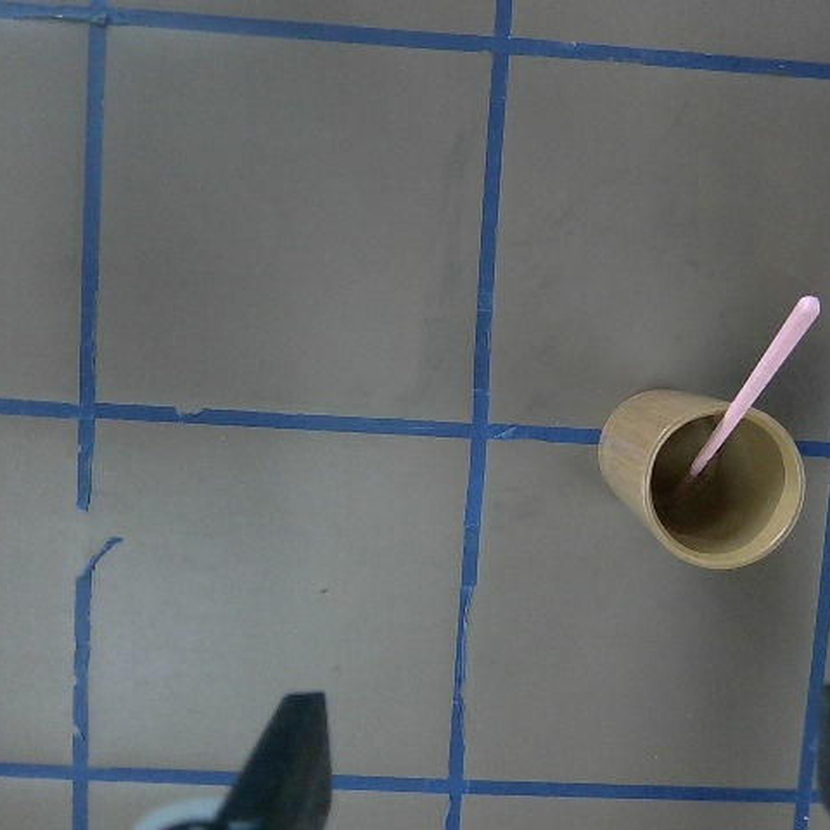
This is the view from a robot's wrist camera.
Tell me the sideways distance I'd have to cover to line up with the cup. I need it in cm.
Something like 12cm right.
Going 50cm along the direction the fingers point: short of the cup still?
no
